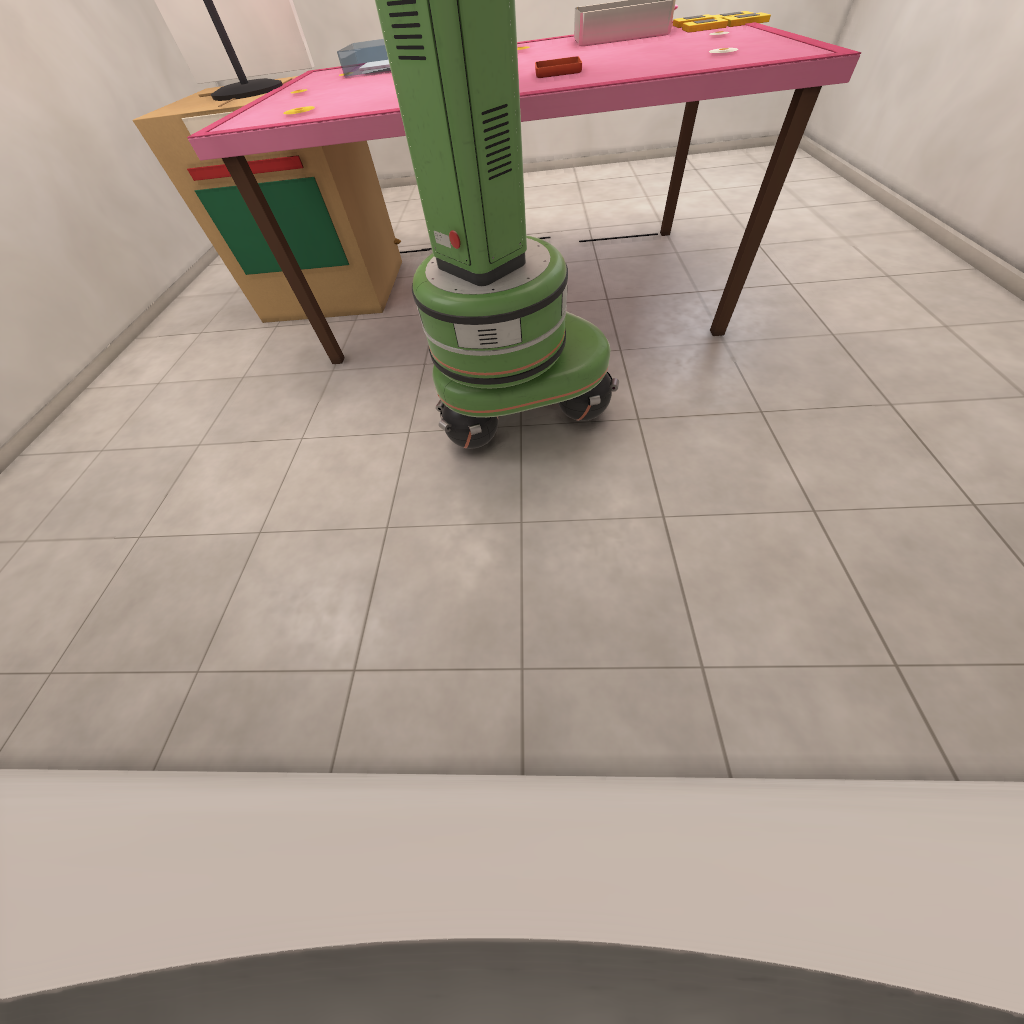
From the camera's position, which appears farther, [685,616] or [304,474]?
[304,474]

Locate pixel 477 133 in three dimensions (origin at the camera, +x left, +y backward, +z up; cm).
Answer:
(6.1, -67.2, 66.8)

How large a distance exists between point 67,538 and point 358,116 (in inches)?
60.22

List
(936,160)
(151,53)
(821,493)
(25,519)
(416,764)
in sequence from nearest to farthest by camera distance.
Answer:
(416,764) → (821,493) → (25,519) → (936,160) → (151,53)

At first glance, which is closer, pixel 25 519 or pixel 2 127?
pixel 25 519

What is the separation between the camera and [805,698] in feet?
2.601

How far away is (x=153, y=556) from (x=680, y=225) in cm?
282.5

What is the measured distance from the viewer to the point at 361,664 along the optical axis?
0.912 metres

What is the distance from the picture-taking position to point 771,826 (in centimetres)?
4.3

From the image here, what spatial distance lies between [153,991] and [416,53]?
1.022 meters

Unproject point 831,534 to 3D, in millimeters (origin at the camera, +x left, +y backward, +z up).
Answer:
(-835, -995, -59)

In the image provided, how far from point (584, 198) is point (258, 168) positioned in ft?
6.290

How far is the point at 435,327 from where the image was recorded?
93.7 cm

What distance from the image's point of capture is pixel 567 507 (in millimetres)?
1116

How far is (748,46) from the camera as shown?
1.086 metres

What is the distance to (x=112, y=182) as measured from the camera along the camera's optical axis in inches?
73.13

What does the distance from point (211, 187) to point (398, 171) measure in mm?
1970

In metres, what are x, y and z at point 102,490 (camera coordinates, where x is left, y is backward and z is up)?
(1.426, -1.326, 0.075)

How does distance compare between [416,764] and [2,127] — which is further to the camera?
[2,127]

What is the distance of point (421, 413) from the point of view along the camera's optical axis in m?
1.409

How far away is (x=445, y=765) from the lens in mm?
782

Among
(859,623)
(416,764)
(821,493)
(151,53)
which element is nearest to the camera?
(416,764)

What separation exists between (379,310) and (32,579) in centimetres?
158.5
